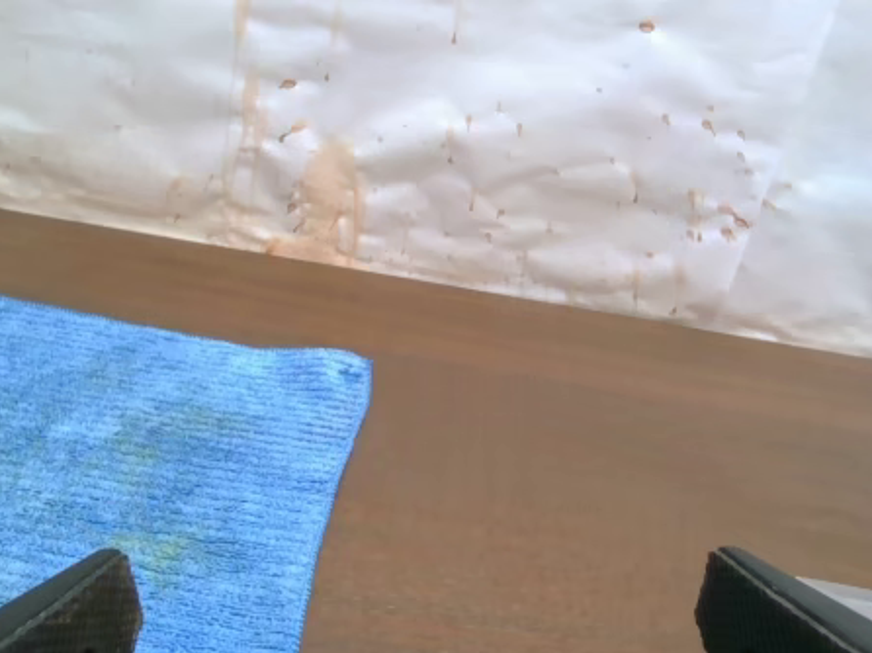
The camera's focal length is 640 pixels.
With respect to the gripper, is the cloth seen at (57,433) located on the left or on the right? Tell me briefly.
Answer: Going by the photo, left.
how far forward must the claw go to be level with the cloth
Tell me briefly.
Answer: About 21.8cm along the axis.
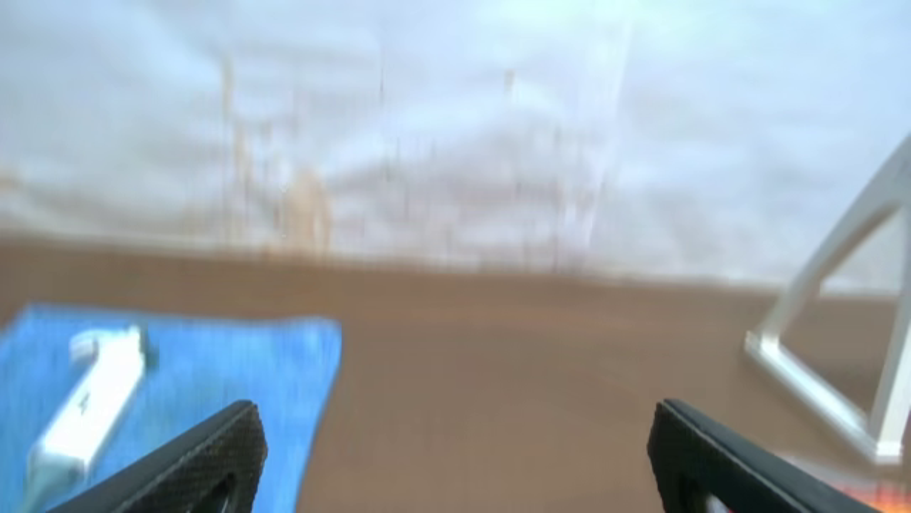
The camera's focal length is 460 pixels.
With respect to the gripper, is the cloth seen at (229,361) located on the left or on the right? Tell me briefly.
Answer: Going by the photo, left.
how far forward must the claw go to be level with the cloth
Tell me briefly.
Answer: About 24.0cm along the axis.
